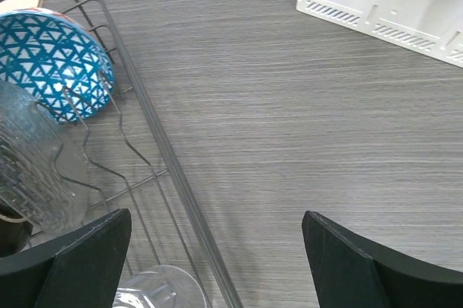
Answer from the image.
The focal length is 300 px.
Question: With pixel x increasing to the right, is the light blue cup seen at (35, 49)'s x-coordinate minus the image centre's x negative or positive?
(a) positive (b) negative
Answer: (b) negative

Question: To line up the gripper with the light blue cup seen at (35, 49), which way, left or right, should the light blue cup seen at (35, 49) be moved in the camera's view?
(a) right (b) left
Answer: (a) right

